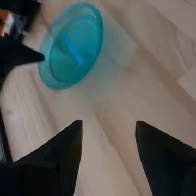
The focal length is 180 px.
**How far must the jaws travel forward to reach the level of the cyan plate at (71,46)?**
26.6 centimetres.

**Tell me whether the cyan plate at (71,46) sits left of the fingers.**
Yes.

